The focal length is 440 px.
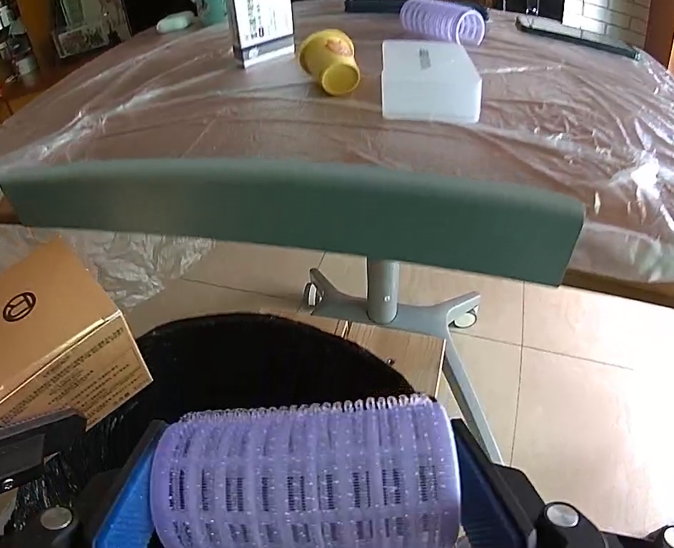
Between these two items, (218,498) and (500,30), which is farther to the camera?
(500,30)

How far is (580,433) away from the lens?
85.9 centimetres

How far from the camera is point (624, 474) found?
2.527ft

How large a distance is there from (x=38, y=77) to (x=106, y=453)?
241.5 centimetres

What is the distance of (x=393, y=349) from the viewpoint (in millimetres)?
529

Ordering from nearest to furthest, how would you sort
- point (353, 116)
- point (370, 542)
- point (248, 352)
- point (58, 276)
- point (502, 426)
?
point (370, 542), point (58, 276), point (353, 116), point (248, 352), point (502, 426)

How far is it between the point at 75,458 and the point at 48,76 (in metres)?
2.301

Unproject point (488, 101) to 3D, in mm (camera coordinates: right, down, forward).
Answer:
(93, -107, 245)

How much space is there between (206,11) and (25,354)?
19.60 inches

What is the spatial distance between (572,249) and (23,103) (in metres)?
2.448

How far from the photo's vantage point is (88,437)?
231mm

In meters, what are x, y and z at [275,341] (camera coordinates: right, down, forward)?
(-0.036, 0.040, 0.258)

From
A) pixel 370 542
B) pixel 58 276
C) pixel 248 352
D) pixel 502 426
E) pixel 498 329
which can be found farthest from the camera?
pixel 498 329

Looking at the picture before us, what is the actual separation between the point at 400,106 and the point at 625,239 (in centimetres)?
13.5

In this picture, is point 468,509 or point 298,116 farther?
point 298,116

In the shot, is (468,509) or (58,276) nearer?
(468,509)

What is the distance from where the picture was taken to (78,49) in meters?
1.702

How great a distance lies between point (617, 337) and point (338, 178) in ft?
3.906

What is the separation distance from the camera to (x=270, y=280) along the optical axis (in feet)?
4.023

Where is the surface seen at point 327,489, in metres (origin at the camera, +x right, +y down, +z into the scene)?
(-0.002, 0.044, 0.083)

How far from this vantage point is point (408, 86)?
21.8 centimetres

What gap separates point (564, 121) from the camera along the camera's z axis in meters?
0.228

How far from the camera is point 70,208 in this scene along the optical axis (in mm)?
203
